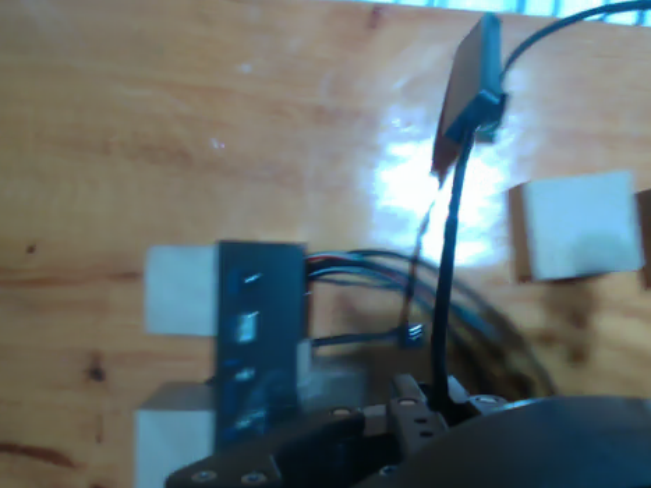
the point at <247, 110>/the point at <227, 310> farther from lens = point at <247, 110>
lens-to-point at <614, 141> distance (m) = 0.356
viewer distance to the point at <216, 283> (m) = 0.296
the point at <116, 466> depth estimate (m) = 0.386
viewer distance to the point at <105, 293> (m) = 0.390
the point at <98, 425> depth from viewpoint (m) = 0.388
